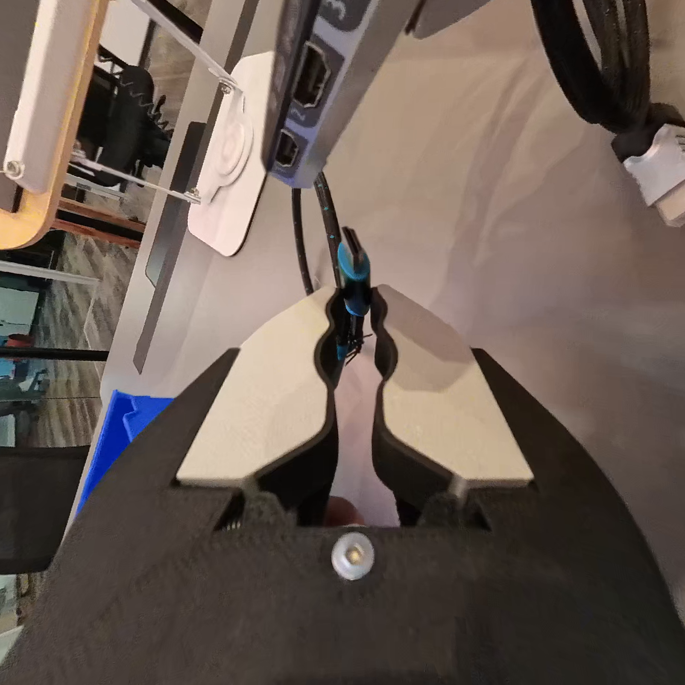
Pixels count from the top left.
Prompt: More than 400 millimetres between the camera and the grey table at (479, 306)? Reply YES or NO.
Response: NO

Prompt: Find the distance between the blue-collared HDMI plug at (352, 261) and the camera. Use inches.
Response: ~4.6 inches

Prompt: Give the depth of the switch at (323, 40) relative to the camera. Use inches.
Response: ~2.2 inches

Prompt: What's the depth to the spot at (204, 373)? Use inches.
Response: ~3.5 inches

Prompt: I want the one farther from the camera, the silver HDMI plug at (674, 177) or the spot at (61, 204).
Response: the spot at (61, 204)

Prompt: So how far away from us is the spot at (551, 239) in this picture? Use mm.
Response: ~163 millimetres

